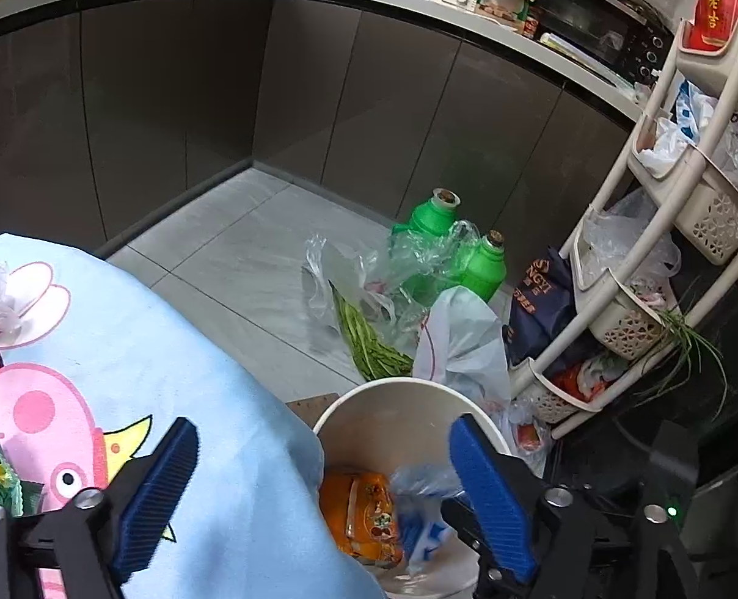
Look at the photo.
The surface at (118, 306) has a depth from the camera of 19 centimetres.
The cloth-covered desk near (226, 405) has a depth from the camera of 17 centimetres.
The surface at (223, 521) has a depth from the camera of 14 centimetres.
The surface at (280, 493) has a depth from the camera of 15 centimetres.
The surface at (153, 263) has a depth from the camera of 94 centimetres.
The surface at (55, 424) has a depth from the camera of 13 centimetres.
